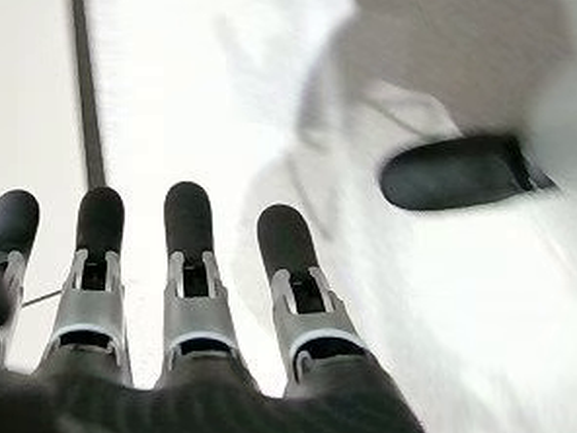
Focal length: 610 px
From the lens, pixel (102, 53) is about 602 millimeters away.
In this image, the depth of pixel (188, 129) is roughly 590 millimeters.
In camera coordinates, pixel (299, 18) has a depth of 577 millimeters.
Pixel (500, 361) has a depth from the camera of 563 millimeters.
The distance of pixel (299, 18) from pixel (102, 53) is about 205 millimeters.
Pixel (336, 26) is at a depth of 575 millimeters.
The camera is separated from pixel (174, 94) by 592 millimeters.
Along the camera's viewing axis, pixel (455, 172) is 552 millimeters out.
